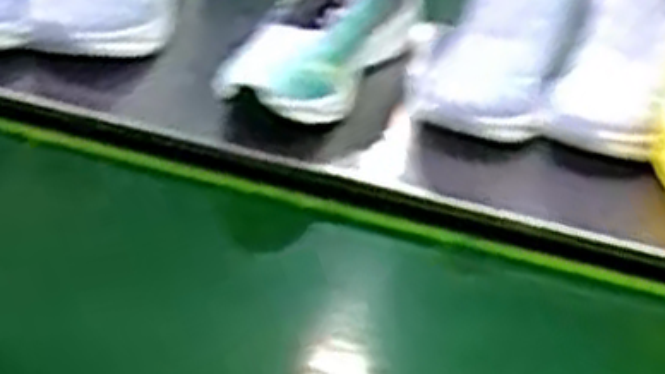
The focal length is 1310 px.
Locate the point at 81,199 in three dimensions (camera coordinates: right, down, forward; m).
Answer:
(-0.183, 0.009, 0.954)

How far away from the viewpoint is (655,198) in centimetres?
88.3

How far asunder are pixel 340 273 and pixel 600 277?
0.568 feet

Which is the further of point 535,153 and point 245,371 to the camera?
point 535,153

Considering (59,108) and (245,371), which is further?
(59,108)

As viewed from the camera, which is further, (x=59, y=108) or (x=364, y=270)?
(x=59, y=108)

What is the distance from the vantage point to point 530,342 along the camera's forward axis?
84.0 cm

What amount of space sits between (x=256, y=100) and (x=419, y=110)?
0.414ft

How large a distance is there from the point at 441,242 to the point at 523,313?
0.077m

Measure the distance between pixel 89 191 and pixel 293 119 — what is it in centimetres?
16.3

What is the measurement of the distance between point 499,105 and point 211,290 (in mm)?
240

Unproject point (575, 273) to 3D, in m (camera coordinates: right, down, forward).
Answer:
(0.162, 0.058, 0.876)

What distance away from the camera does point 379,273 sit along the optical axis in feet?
2.863

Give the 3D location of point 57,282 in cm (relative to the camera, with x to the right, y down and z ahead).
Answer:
(-18.9, 6.5, 89.9)

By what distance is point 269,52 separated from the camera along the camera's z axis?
94.1cm

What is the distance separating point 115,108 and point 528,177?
318mm

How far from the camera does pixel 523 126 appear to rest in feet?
3.056

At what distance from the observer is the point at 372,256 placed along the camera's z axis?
0.886 m

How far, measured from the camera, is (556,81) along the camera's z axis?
3.040 ft

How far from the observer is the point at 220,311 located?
87.3cm

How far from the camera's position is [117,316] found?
885 millimetres
